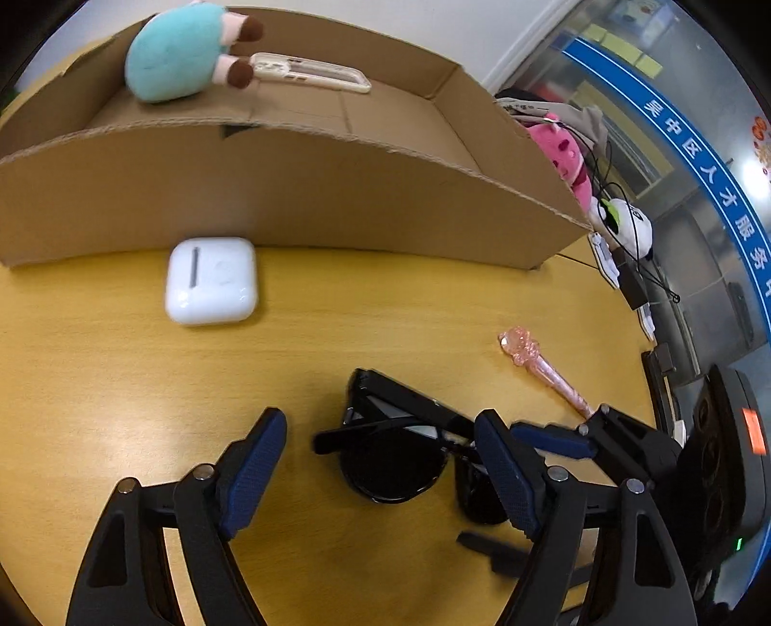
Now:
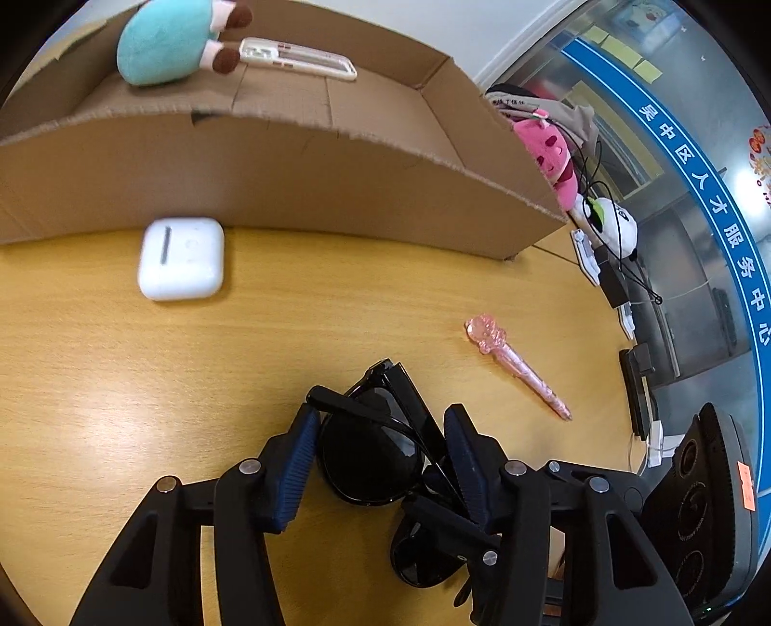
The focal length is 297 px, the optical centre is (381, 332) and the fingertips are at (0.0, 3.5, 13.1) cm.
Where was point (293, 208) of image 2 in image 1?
[325, 225]
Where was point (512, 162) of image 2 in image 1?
[532, 169]
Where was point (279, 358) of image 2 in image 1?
[322, 381]
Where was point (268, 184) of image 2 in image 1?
[300, 200]
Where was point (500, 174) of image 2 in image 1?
[520, 182]
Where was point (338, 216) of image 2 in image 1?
[370, 232]
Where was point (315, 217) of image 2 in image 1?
[348, 234]
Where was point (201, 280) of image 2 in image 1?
[234, 303]
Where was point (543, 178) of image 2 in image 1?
[565, 185]
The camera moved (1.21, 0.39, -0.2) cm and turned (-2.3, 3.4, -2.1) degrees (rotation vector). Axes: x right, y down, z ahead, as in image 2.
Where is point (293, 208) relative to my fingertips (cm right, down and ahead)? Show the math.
Match in image 1: (325, 225)
Lens distortion: too large to triangulate
Depth by eye ≈ 13.7 cm
Right of the camera ≈ -4.5 cm
Down from the camera ≈ -6.3 cm
Offset = (right, down, depth) - fingertips = (-4.5, -6.3, 13.7) - (0.0, 3.5, 13.1) = (-4.5, -9.8, 0.6) cm
Would closing now pinch that exact spot? no
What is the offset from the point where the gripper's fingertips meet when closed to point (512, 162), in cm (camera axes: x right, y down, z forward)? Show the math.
Match in image 1: (532, 169)
Lens distortion: too large to triangulate
Depth by eye ≈ 24.1 cm
Right of the camera ≈ 13.2 cm
Down from the camera ≈ -17.2 cm
Offset = (right, down, depth) - fingertips = (13.2, -17.2, 24.1) - (0.0, 3.5, 13.1) = (13.2, -20.7, 11.0) cm
Would closing now pinch that exact spot? no
